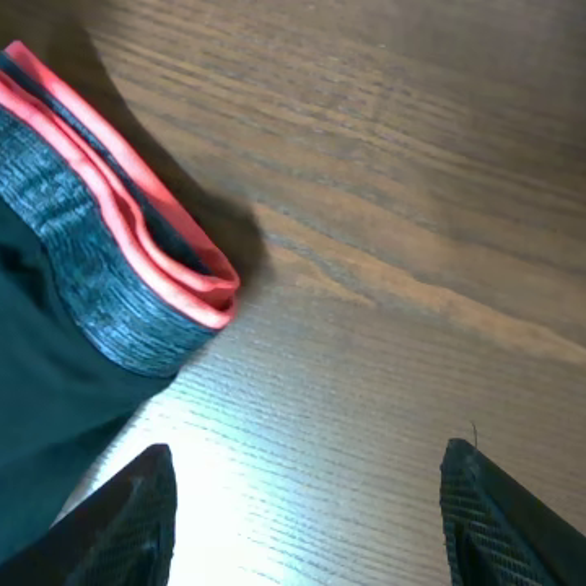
Which side of the fingers is the cloth at (13, 285) on, and how far over?
(1) 14.8cm left
(2) 14.8cm right
-> 1
